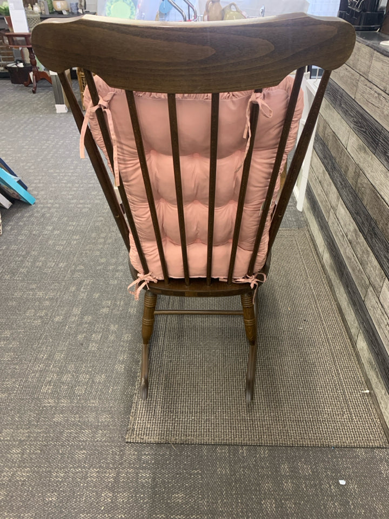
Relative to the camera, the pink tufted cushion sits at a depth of 1213 millimeters.
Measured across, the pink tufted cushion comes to 442 millimeters.
